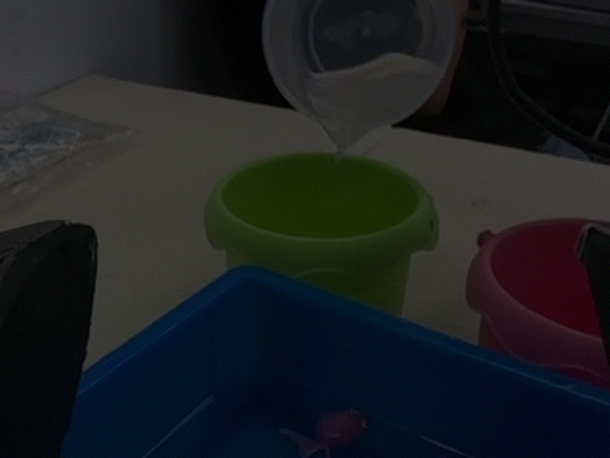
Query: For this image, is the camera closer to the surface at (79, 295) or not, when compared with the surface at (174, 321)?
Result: yes
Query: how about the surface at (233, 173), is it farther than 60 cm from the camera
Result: no
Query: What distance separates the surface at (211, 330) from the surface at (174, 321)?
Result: 2.3 cm
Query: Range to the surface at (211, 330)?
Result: 30.6 cm
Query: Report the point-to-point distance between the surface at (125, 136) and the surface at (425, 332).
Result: 47.2 cm
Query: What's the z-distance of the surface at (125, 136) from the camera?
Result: 68.5 cm
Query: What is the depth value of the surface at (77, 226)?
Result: 8.9 cm
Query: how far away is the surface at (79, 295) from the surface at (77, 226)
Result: 0.9 cm
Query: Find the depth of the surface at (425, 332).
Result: 28.5 cm
